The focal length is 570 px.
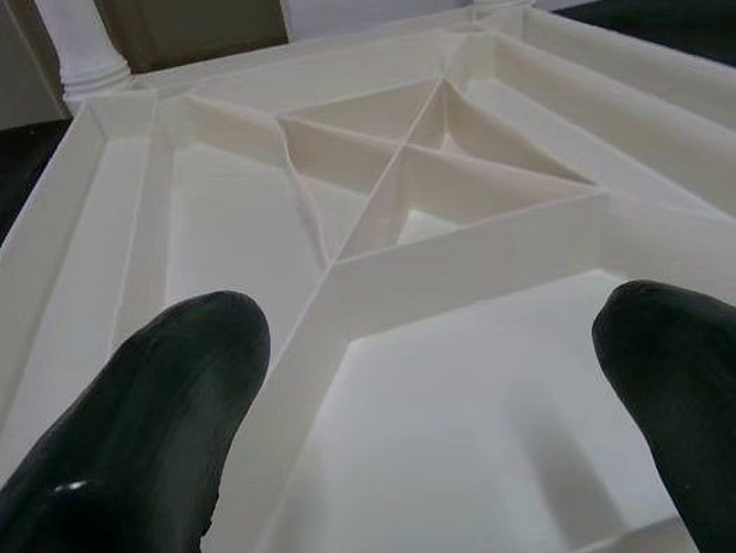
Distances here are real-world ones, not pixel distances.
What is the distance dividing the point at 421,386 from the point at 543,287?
0.062 metres

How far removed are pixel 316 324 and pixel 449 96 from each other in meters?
0.184

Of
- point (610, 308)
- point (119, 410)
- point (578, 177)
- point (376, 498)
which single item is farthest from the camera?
point (578, 177)

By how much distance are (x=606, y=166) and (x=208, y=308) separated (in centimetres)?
22.9

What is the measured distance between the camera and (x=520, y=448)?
0.486 ft

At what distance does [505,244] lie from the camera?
19.4 centimetres

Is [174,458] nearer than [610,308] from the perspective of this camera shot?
Yes

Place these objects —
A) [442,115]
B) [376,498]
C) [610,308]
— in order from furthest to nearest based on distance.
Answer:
[442,115], [376,498], [610,308]

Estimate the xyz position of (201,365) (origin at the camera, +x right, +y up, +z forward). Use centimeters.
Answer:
(-2.2, -1.2, 7.7)

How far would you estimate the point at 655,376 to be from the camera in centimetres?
8.3

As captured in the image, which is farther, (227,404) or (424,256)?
(424,256)

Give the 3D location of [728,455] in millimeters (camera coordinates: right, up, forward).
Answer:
(44, -22, 67)

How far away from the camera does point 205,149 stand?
0.354 meters

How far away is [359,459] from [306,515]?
0.82 inches

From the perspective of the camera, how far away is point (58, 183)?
279 millimetres

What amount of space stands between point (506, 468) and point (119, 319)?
12.4cm

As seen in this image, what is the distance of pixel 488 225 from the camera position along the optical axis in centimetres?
19.0

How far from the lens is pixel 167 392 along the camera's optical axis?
0.069 m

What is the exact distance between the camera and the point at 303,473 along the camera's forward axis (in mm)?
151

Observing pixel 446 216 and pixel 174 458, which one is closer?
pixel 174 458

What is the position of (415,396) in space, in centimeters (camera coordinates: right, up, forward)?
(1.5, -3.6, 17.0)

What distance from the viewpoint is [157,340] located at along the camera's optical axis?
7.5cm

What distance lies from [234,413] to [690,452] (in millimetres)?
65
